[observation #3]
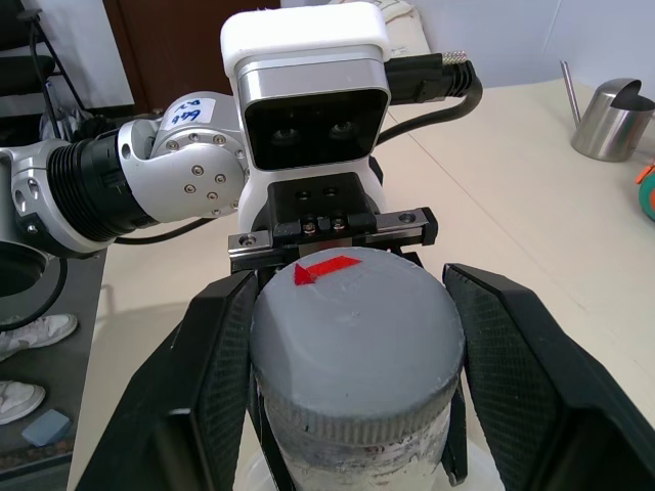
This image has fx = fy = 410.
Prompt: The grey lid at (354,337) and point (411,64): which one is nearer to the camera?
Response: the grey lid at (354,337)

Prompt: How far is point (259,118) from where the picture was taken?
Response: 4.5 in

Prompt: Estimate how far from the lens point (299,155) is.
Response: 5.6 in

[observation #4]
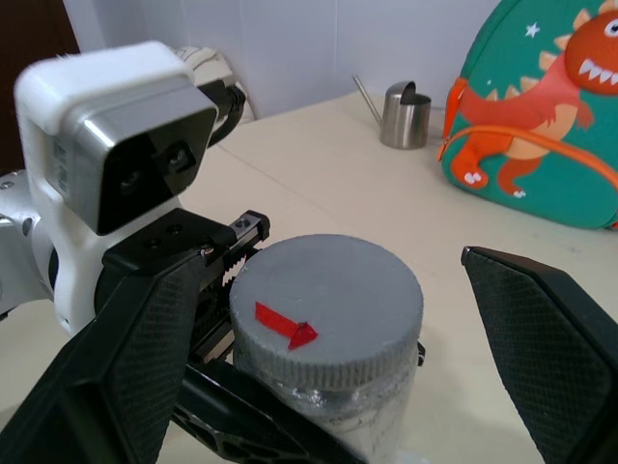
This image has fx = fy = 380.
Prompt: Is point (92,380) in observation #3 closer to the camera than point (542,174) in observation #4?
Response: yes

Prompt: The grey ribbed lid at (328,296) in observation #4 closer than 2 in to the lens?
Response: no

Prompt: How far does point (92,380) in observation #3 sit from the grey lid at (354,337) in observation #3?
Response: 11.0 in

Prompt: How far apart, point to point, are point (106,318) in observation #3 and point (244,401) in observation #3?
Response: 11.9 in

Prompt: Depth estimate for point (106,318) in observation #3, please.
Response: 13.2 in

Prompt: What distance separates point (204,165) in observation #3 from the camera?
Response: 8.2 in

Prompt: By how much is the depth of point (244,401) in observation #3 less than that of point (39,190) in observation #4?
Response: 0.9 in

